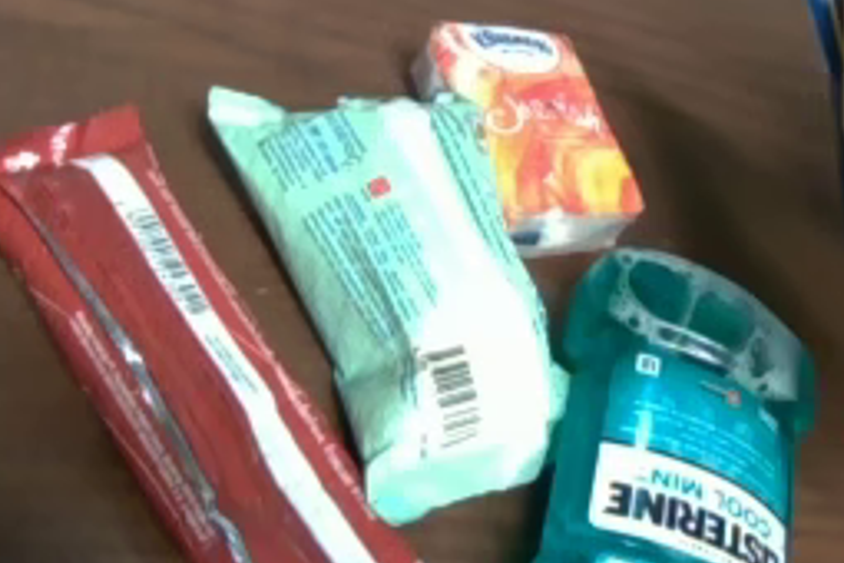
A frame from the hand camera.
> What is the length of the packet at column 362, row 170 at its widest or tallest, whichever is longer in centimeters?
~10.3cm.
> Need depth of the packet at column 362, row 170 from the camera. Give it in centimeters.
~26.4cm.
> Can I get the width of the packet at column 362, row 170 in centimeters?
~5.2cm.
